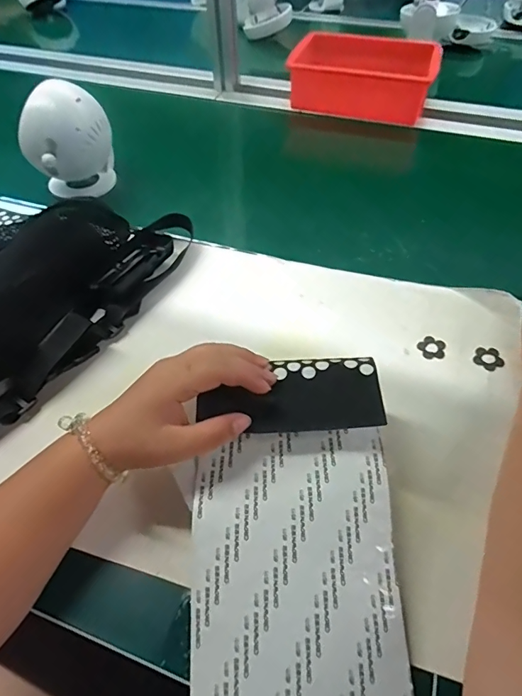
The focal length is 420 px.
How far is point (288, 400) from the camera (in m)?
0.307
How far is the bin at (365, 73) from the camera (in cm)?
76.8
